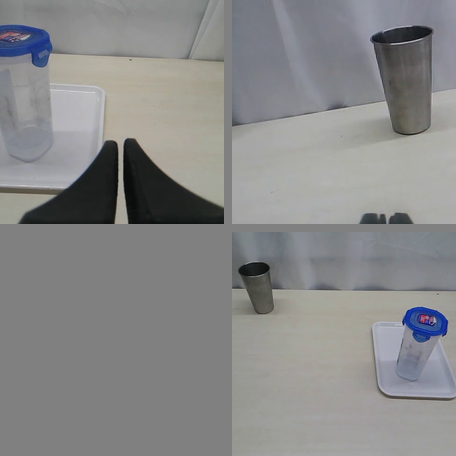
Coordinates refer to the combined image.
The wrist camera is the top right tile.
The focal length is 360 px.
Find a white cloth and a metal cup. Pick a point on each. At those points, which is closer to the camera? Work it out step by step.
White cloth: at (289, 51), depth ~ 61.8 cm
Metal cup: at (407, 80), depth ~ 50.6 cm
Depths: 50.6 < 61.8
Closer: metal cup
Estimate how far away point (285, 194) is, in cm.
46.8
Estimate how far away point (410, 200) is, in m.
0.421
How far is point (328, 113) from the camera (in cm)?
66.1
